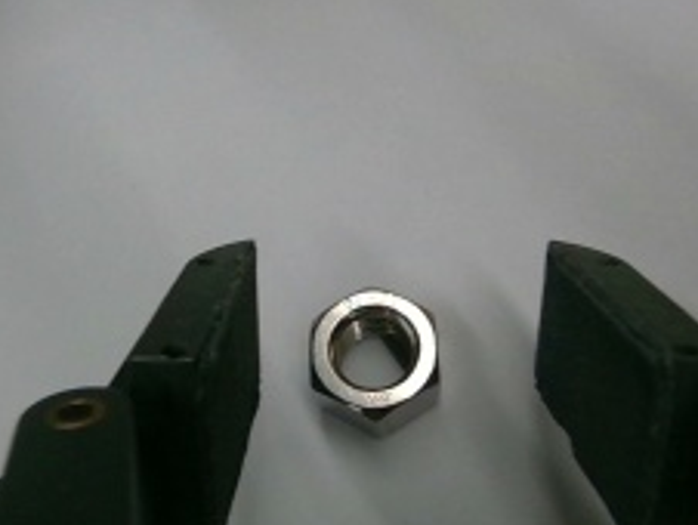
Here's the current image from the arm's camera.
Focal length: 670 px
In the real world, how wide is the small steel hex nut seen at column 375, row 313?

Roughly 0.8in.

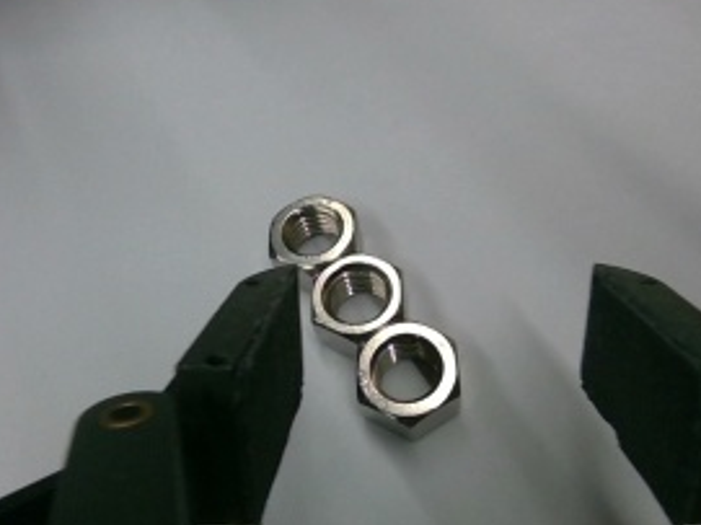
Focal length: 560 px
In the real world, how wide is the shiny metal nut seen at column 407, row 342?

Roughly 0.8in.

